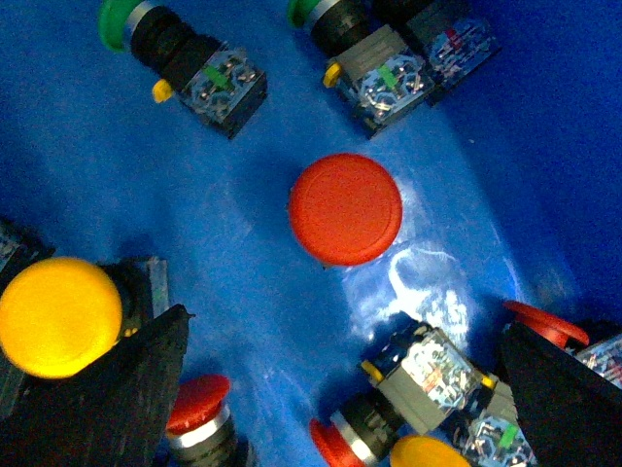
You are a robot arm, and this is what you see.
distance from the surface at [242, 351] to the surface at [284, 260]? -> 1.8 inches
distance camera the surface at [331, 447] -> 6.4 inches
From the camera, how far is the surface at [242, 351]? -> 7.1 inches
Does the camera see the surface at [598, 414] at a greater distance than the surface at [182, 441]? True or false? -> False
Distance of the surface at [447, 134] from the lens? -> 7.6 inches
